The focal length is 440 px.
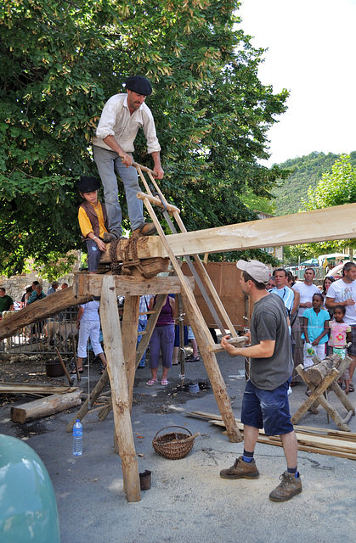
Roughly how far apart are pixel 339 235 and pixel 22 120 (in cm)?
472

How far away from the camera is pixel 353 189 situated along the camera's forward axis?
27.4 metres

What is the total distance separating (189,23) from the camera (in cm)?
683

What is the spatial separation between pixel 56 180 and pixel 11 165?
783 mm

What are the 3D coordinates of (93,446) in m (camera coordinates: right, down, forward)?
(-0.99, 2.07, 5.14)

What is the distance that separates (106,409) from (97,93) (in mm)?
4431

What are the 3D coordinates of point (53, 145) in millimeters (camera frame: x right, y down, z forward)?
(-1795, -1826, 6297)

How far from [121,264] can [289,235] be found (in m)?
2.24

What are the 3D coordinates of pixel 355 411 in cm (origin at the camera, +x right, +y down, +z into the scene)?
(249, 196, 609)

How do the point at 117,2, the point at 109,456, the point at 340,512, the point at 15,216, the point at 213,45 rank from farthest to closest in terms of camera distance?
the point at 213,45 > the point at 15,216 > the point at 117,2 > the point at 109,456 > the point at 340,512

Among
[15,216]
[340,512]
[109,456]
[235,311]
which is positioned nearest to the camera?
[340,512]

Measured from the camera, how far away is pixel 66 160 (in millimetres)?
6668

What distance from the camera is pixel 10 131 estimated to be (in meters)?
5.87

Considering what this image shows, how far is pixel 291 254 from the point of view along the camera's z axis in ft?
243

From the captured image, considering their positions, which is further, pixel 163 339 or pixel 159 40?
pixel 163 339

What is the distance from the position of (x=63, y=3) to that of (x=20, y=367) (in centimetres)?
782

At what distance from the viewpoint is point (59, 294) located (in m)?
5.08

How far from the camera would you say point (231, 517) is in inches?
138

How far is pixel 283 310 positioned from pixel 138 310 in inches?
74.1

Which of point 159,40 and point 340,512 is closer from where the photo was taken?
point 340,512

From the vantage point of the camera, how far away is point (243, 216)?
12289 mm

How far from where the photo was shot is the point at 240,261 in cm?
407
